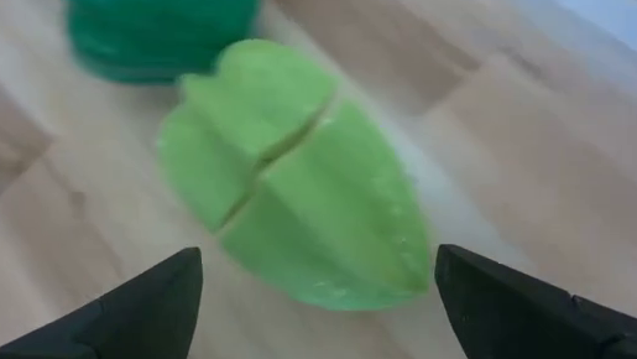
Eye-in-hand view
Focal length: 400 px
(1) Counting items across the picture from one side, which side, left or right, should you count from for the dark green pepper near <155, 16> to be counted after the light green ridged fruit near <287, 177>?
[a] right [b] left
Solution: a
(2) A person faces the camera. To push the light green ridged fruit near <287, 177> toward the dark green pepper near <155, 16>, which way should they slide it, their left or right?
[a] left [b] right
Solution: b
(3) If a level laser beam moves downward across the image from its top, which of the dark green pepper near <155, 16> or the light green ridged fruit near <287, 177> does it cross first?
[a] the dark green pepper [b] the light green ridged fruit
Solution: a
